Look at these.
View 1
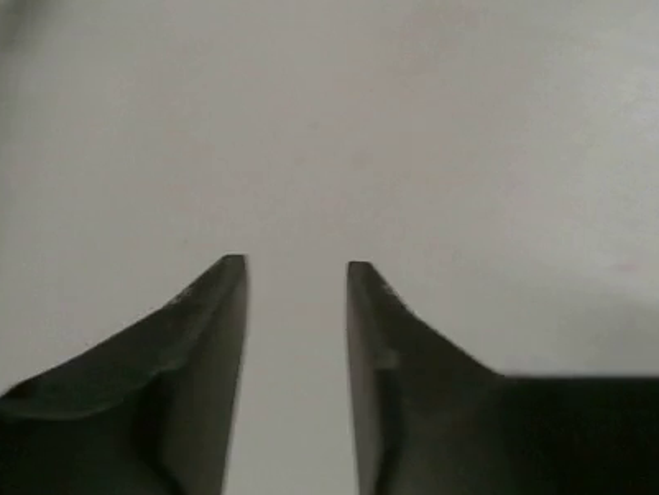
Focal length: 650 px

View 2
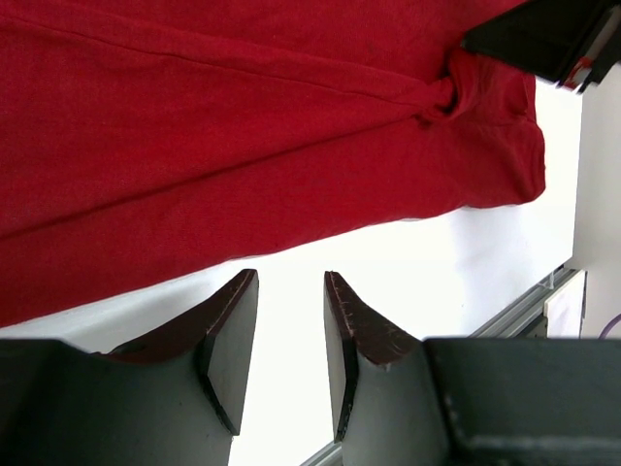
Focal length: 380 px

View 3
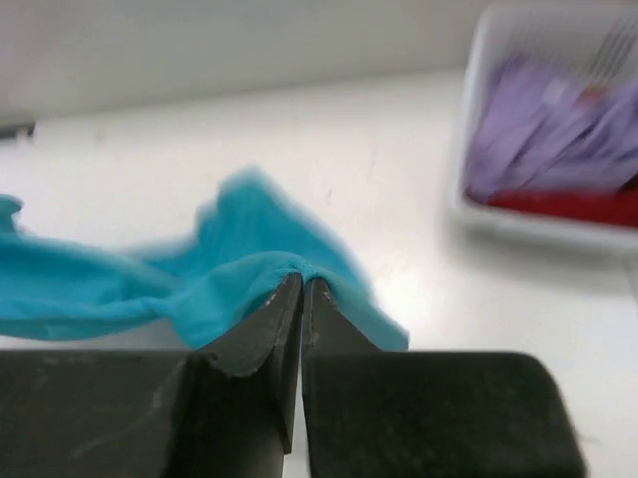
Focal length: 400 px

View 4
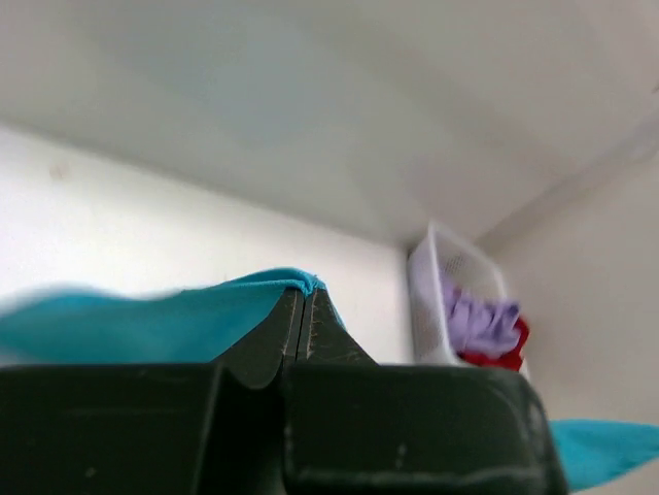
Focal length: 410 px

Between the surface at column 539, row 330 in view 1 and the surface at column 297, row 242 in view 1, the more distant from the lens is the surface at column 297, row 242 in view 1.
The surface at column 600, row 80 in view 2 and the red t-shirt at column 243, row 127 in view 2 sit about 238 millimetres from each other.
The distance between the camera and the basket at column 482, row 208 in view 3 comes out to 485 millimetres.
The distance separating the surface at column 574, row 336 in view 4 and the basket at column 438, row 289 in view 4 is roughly 290 millimetres.
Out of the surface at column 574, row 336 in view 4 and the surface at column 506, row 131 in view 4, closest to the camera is the surface at column 506, row 131 in view 4.
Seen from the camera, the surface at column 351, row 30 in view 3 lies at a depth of 593 millimetres.
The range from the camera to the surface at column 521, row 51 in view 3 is 590 millimetres.
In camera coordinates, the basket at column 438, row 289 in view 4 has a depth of 814 millimetres.
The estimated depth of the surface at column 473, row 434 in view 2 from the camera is 37 millimetres.
